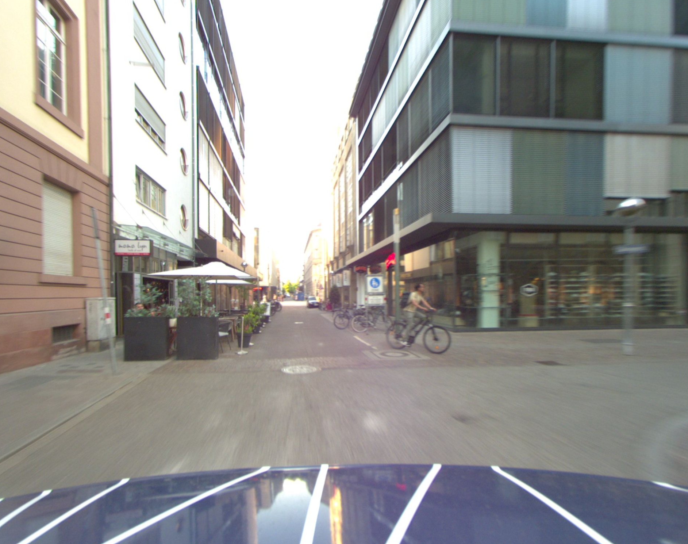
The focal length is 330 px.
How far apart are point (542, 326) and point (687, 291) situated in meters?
6.19

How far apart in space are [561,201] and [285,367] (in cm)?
1187

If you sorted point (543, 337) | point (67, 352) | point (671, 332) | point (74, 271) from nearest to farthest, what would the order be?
point (67, 352)
point (74, 271)
point (543, 337)
point (671, 332)

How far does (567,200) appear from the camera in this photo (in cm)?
1303

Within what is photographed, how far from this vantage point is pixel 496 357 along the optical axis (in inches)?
334

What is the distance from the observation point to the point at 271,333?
556 inches

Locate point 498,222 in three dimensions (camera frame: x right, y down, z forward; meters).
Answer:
(5.17, -1.60, 11.77)

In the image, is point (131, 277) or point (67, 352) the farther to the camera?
point (131, 277)

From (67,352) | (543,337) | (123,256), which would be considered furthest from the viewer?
(543,337)

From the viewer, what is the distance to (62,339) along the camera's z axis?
7.55 m

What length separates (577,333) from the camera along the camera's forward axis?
12858 mm

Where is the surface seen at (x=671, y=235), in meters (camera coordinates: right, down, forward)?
(12.54, -1.33, 13.74)

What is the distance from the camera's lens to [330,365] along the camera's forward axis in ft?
24.0

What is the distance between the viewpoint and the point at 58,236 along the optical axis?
25.2ft

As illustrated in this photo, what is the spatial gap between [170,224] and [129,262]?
353 centimetres

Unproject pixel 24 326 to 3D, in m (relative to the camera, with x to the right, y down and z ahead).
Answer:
(-6.37, 1.09, 6.17)

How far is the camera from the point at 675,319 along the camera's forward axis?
1382 centimetres

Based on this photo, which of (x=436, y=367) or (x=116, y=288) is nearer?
(x=436, y=367)

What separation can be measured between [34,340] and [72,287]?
65.3 inches

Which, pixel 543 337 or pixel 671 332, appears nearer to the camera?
pixel 543 337

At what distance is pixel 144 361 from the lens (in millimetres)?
6950

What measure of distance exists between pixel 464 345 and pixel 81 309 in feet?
35.1

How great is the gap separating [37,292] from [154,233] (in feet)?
21.8
